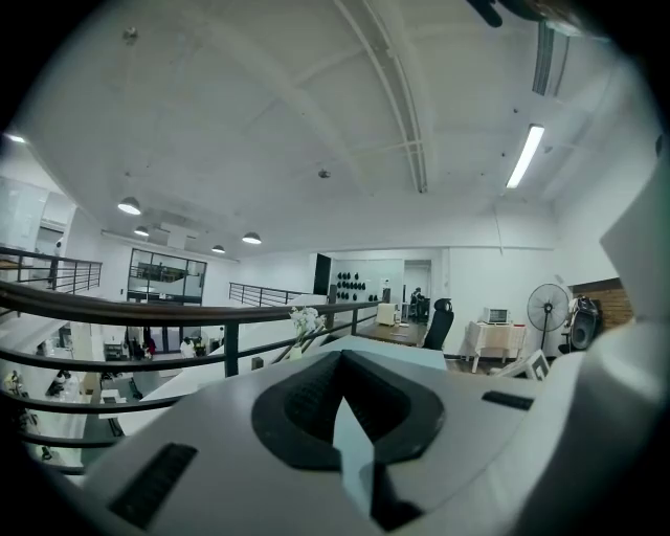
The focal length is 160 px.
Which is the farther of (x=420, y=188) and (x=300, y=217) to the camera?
(x=300, y=217)

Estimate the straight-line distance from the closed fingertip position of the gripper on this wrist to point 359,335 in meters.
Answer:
1.723

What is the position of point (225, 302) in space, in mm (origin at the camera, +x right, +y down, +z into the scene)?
(-5285, 1532, 6534)

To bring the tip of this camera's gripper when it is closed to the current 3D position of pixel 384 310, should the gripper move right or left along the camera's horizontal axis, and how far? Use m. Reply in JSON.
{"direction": "right", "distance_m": 0.647}

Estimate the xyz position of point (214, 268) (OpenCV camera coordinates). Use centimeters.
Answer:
(-560.7, -6.0, 616.5)

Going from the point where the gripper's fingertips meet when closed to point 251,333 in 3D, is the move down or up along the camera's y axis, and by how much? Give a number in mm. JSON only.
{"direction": "down", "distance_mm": 919}

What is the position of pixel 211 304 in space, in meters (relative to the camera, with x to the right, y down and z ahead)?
(-5.717, 1.573, 6.058)

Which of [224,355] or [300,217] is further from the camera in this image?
[300,217]

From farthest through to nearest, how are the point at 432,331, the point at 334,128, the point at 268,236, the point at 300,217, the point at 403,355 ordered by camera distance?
the point at 268,236 → the point at 300,217 → the point at 334,128 → the point at 432,331 → the point at 403,355

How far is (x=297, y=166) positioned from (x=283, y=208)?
1.853 m

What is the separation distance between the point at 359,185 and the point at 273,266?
396.8cm

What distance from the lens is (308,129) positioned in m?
2.069

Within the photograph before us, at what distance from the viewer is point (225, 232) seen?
601.8 cm

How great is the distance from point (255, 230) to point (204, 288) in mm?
3634

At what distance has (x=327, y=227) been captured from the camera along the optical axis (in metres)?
4.077

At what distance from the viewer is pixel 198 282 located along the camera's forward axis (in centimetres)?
582.6

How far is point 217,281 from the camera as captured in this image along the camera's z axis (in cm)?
628.4

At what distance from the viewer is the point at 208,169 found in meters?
2.702

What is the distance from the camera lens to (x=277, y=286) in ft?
17.371

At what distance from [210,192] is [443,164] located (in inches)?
222.06

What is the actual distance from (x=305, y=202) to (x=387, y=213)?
233.0cm

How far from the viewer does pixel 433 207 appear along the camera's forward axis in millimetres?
2848

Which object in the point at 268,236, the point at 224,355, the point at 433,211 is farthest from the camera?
the point at 268,236

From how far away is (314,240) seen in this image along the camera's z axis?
13.943 ft

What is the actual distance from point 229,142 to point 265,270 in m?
4.334

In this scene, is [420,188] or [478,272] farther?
[420,188]

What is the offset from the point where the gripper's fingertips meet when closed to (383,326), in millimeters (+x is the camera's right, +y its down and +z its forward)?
(622, 708, 1912)
